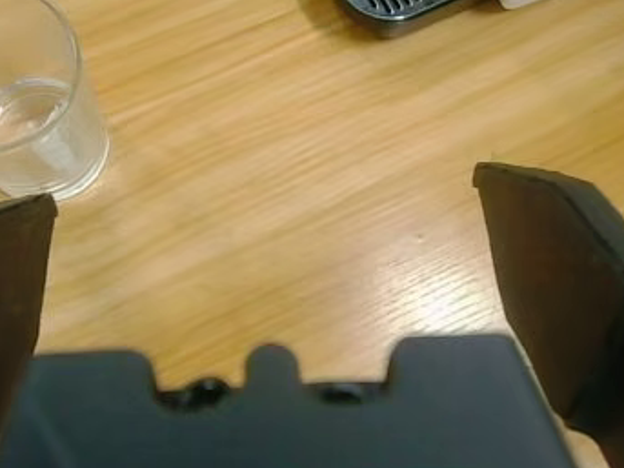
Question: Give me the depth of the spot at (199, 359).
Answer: 26.5 centimetres

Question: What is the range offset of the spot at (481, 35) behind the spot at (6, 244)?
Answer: 24.0 centimetres

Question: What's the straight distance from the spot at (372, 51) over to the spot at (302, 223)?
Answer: 11.0 centimetres

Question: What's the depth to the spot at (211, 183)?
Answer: 28.4 centimetres

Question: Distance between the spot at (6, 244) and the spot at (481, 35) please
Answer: 31.0 centimetres

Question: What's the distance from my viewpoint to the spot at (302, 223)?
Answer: 29.0 centimetres

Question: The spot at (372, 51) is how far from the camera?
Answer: 31.8 centimetres

